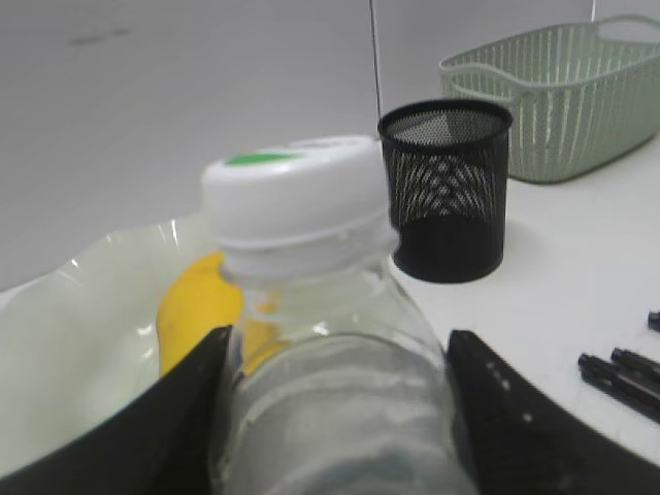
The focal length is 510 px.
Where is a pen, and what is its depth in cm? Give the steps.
Position in the image: (608, 376)
Edge pixels: (614, 398), (629, 372)
Size in pixels = √((629 − 614)² + (398 − 372)²) = 30 px
Physical size ≈ 1.4 cm
Depth = focal length × physical size ÷ size in pixels = 510 × 1.4 ÷ 30 = 23.8 cm
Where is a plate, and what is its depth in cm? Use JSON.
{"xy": [78, 339], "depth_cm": 29.0}
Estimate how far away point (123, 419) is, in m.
0.08
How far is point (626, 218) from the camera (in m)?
0.37
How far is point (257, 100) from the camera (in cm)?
46.2
